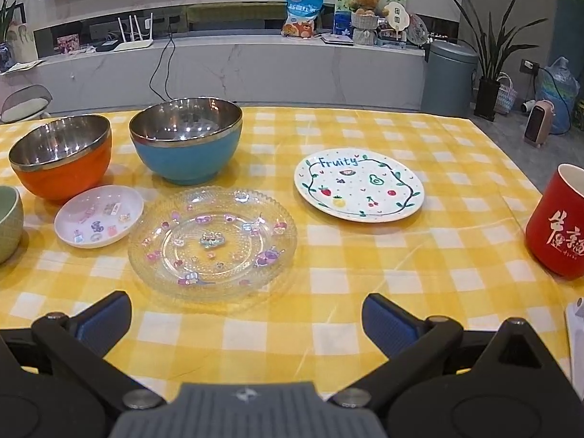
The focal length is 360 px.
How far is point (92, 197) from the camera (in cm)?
35.8
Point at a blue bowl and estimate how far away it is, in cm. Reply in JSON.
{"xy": [185, 141], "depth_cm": 32.6}
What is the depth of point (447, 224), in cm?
32.1
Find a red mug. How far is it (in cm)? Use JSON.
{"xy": [555, 223], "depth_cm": 23.8}
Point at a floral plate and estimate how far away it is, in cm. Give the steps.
Location: (212, 242)
Opposite edges: (128, 243), (296, 243)
Apparent span = 296 - 128 = 168 px
Physical span ≈ 15.0 cm
Depth = focal length × physical span / apparent span = 360 × 15.0 / 168 = 32.1 cm
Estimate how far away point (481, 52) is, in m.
1.461
